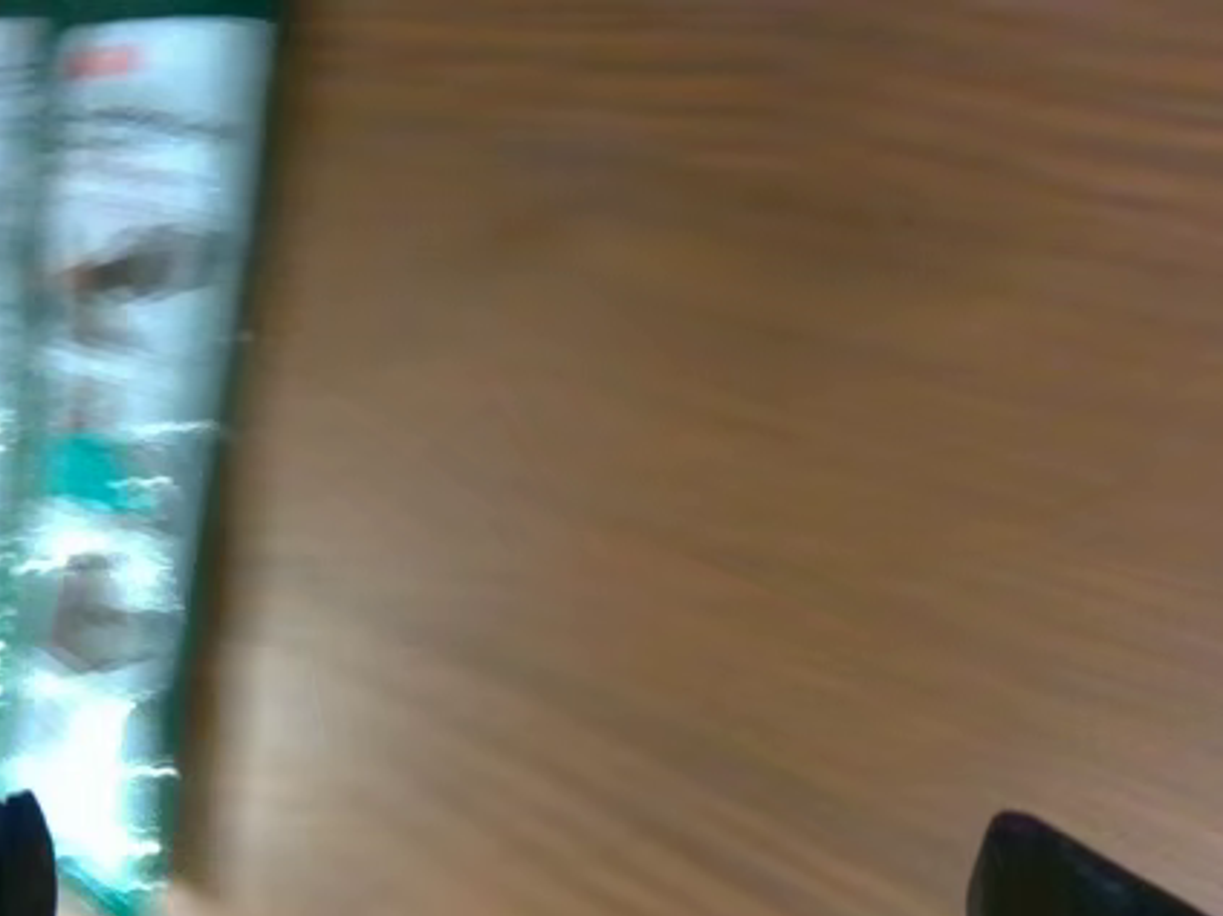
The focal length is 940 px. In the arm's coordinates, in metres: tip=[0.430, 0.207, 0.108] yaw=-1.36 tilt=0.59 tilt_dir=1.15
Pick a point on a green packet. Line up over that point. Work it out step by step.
Green packet: pixel (102, 111)
Going straight down, the gripper lands at: (753, 639)
Error right in the picture ≈ -0.175 m
Error up in the picture ≈ 0.128 m
Picture right, in the arm's axes = (cos(yaw), sin(yaw)) = (cos(-1.36), sin(-1.36)) = (0.209, -0.978)
Picture up, in the arm's axes = (-sin(yaw), cos(yaw)) = (0.978, 0.209)
Move = error right · picture right + error up · picture up = -0.175 · (0.209, -0.978) + 0.128 · (0.978, 0.209) = (0.089, 0.198) m
Goal = tip + move = (0.430, 0.207) + (0.089, 0.198) = (0.519, 0.405) m
Length of the move = √(0.089² + 0.198²) = 0.217 m
Already lined up (within 0.02 m)? 0.217 ≥ 0.02, so no
